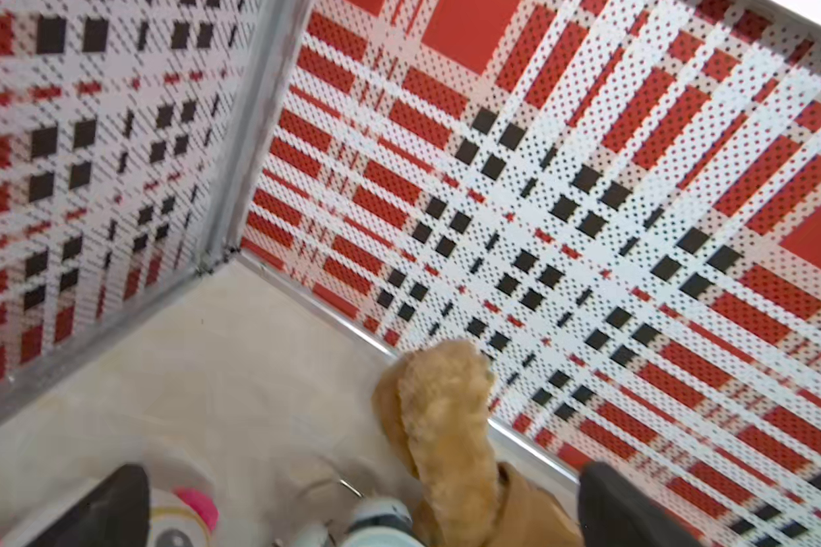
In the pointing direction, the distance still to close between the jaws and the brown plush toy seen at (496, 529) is twelve centimetres.
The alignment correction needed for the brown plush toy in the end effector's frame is nine centimetres right and twenty-two centimetres down.
